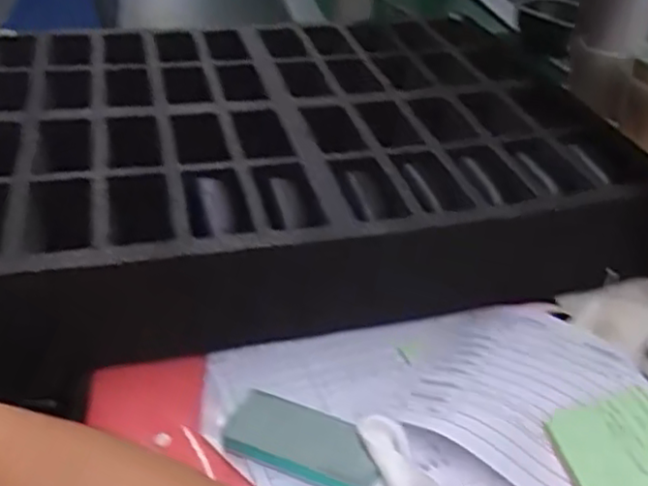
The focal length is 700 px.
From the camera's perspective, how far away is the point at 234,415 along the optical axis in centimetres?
43.3

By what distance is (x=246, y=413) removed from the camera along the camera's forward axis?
17.05 inches

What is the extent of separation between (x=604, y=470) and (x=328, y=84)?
17.57 inches

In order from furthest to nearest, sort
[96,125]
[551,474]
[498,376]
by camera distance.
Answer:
1. [96,125]
2. [498,376]
3. [551,474]

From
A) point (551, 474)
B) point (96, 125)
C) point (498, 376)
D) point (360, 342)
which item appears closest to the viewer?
point (551, 474)

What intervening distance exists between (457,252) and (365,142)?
15.6cm

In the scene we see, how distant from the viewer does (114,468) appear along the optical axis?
1.099 feet

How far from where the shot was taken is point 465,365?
0.462 meters

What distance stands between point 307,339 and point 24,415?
19.5cm

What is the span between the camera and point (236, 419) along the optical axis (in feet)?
1.411

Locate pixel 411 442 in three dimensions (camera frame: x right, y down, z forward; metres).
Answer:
(0.052, 0.120, 0.411)

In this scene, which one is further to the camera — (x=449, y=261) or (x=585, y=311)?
(x=585, y=311)

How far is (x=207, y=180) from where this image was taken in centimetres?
53.0

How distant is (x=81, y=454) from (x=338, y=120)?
0.374 metres

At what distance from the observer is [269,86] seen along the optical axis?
67.8cm

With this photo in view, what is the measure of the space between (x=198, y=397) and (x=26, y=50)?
45.3 centimetres

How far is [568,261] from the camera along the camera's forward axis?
51.3 cm

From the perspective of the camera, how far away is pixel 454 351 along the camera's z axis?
18.72 inches

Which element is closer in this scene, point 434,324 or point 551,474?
point 551,474

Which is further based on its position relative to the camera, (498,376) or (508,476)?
(498,376)

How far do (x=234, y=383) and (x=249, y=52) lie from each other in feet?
1.358

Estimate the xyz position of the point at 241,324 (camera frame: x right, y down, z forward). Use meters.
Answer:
(-0.052, 0.052, 0.451)

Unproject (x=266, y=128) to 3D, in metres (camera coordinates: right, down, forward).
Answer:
(-0.047, -0.097, 0.616)
